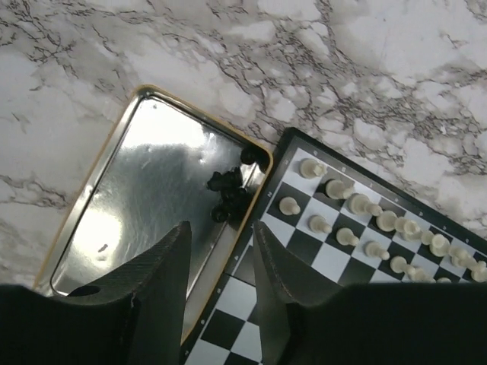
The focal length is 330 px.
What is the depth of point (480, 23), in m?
0.328
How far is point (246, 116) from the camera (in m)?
0.295
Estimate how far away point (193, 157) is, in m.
0.288
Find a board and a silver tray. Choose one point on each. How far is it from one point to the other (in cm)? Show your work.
Board: at (224, 342), depth ≈ 29.7 cm
Silver tray: at (170, 144), depth ≈ 28.3 cm
Difference across the image ≈ 18.3 cm
Depth difference = 29.7 - 28.3 = 1.4 cm
Distance = √(difference across the image² + depth difference²) = √(18.3² + 1.4²) = 18.4 cm
